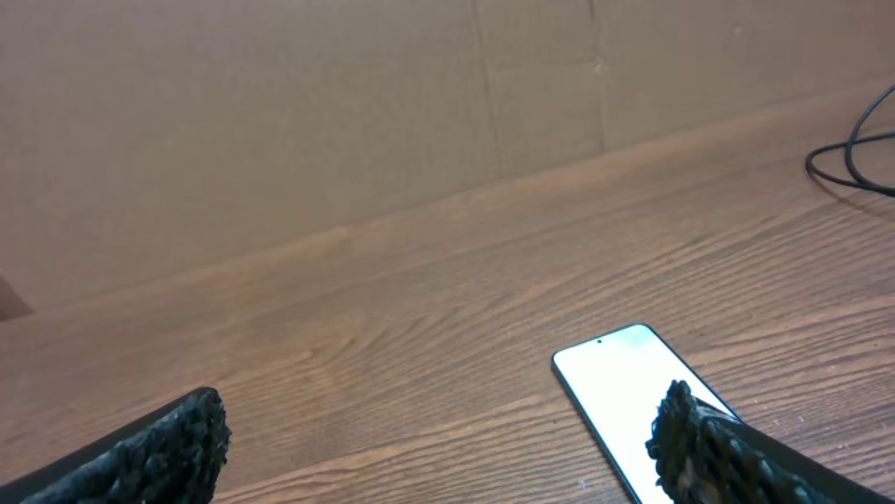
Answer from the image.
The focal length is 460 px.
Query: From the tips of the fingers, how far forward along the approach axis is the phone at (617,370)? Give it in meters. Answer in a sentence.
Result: The phone is 0.162 m ahead.
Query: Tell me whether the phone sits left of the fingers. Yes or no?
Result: no
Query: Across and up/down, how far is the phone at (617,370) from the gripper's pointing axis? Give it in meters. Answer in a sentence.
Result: It's 0.111 m right and 0.127 m down in the gripper's frame.
